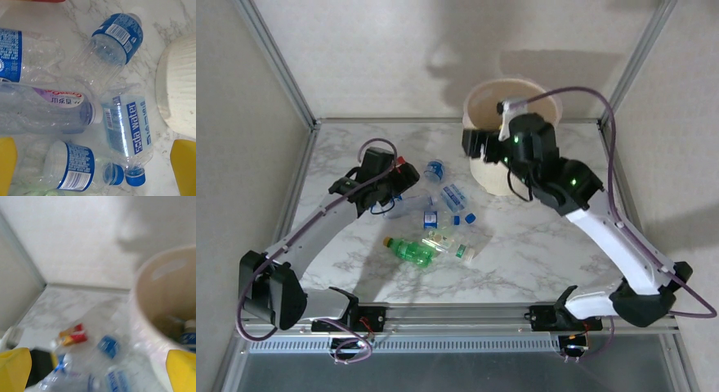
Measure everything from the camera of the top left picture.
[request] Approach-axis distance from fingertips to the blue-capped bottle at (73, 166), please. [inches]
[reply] About 2.8 inches, forward only.
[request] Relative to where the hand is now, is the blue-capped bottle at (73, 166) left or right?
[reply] My answer: left.
